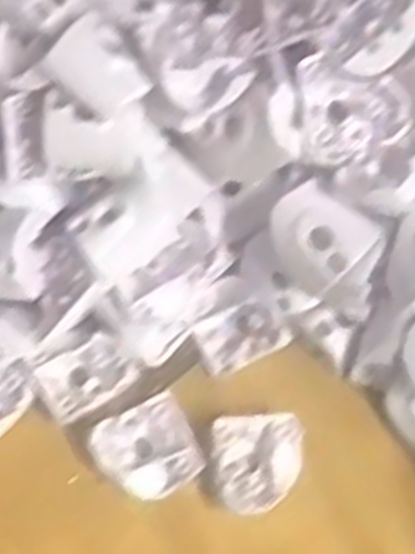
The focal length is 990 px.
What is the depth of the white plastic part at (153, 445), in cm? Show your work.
Endpoints: (95, 465), (188, 422)
Physical span ~ 3.5 cm
Span in the image = sqrt((188 - 95)**2 + (465 - 422)**2) = 102 px
Depth = focal length * physical span / span in the image = 990 * 3.5 / 102 = 34.0 cm
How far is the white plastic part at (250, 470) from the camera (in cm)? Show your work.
Endpoints: (255, 414), (255, 514)
Physical span ~ 3.4 cm
Span in the image = 514 - 414 = 100 px
Depth = focal length * physical span / span in the image = 990 * 3.4 / 100 = 33.7 cm
